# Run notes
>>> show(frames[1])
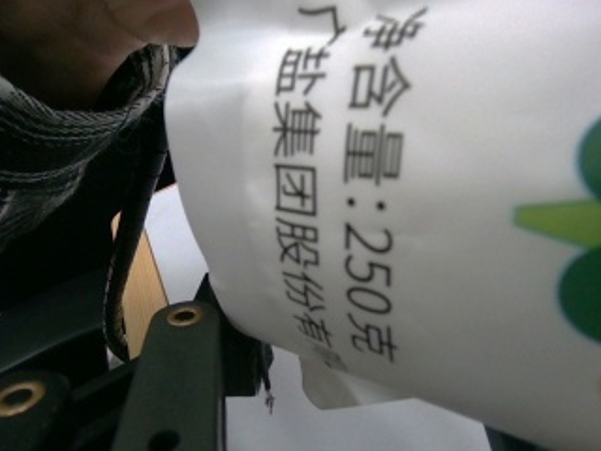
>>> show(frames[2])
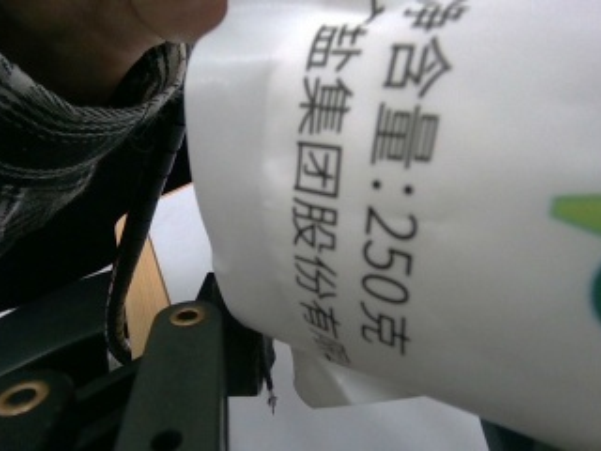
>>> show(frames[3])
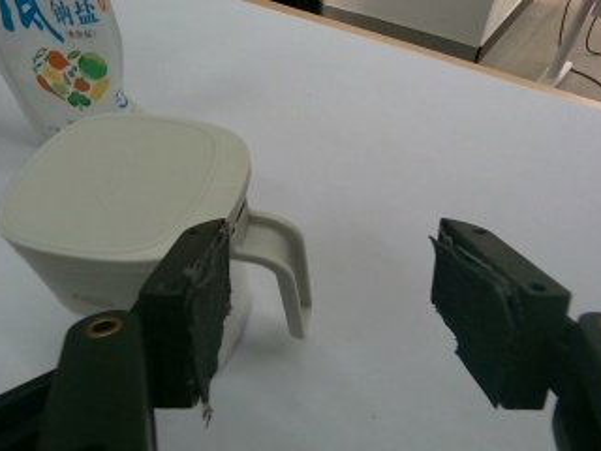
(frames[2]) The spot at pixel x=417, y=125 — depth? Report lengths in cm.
approx. 4.9 cm
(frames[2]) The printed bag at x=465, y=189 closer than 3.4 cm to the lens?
no
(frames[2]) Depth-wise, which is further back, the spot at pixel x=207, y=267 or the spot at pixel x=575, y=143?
the spot at pixel x=207, y=267
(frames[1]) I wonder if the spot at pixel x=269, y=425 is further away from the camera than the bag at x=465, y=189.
yes
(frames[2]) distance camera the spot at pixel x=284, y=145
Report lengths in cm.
approx. 5.8 cm
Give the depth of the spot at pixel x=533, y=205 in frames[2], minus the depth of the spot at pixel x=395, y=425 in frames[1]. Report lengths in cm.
-13.4 cm
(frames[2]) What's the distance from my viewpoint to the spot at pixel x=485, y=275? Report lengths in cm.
approx. 4.7 cm
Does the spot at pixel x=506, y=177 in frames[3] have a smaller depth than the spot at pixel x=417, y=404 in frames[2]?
no
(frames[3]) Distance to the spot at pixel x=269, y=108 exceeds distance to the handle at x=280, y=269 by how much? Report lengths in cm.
approx. 21.0 cm
